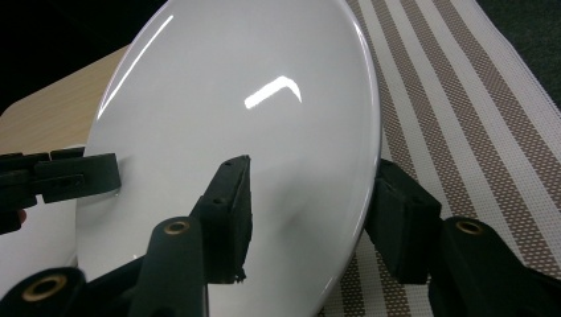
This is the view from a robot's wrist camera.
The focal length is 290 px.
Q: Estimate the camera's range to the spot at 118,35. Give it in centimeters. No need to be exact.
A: Somewhere near 150 cm.
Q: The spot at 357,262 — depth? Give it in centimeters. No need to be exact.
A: About 17 cm from the camera.
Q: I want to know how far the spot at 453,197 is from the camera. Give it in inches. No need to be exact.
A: Looks like 7 in.
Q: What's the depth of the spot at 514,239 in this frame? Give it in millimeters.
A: Roughly 144 mm.
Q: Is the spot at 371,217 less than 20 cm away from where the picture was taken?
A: Yes
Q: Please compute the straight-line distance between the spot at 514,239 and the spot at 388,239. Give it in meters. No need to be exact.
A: Around 0.11 m, point to point.
